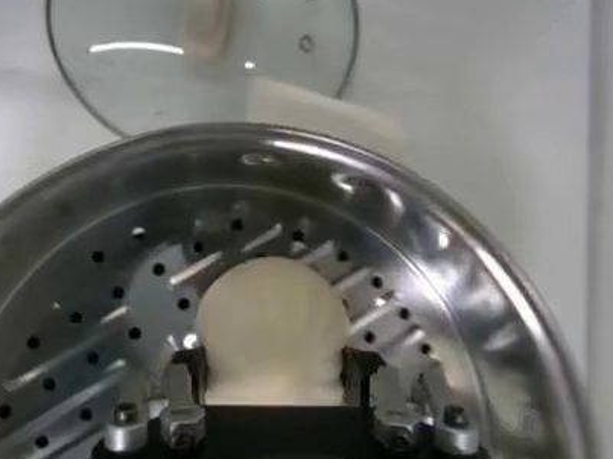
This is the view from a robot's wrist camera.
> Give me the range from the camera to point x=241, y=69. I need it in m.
0.460 m
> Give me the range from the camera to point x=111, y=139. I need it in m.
0.420 m
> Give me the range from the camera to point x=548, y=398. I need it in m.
0.229 m
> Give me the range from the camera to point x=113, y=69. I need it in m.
0.434 m
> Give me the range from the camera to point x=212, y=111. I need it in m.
0.446 m
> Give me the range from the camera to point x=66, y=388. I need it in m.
0.241 m
